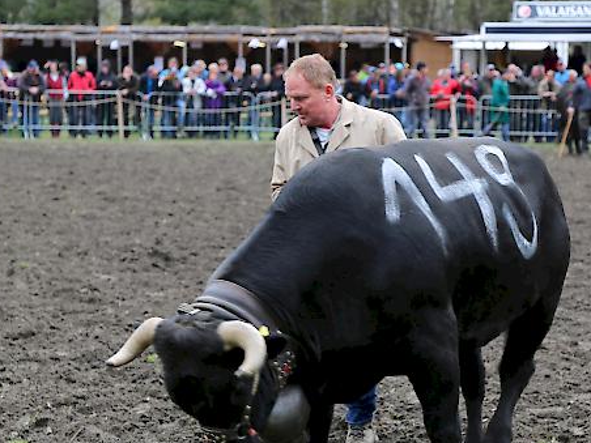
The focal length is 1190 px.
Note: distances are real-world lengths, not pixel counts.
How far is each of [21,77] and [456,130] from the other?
972cm

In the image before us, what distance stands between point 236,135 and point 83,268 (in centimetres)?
1738

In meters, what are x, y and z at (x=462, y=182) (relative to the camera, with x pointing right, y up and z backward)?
(0.75, 0.18, -5.31)

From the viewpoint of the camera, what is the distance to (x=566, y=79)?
2664 cm

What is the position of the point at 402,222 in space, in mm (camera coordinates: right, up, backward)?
(435, -5, -4845)

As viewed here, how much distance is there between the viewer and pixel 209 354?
4.16m

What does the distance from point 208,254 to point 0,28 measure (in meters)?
23.9

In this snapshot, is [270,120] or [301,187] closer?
[301,187]

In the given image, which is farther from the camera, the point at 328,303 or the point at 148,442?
the point at 148,442

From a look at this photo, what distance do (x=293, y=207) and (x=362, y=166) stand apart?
1.28 feet

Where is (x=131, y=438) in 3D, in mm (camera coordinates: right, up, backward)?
(-840, -1111, -6116)

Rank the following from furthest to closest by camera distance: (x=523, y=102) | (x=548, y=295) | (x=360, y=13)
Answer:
(x=360, y=13) → (x=523, y=102) → (x=548, y=295)

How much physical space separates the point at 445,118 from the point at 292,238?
2197 centimetres

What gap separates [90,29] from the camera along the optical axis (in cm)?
3290

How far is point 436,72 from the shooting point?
38.6 meters

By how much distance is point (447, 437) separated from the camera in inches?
195

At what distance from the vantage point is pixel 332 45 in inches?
1361

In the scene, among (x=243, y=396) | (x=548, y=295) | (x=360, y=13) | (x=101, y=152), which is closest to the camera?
(x=243, y=396)

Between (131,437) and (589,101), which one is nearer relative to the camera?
(131,437)

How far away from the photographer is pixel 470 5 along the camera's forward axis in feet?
172

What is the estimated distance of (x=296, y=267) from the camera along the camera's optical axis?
4.63 m

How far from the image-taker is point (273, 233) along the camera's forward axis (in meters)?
4.74

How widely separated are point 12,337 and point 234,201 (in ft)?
23.1
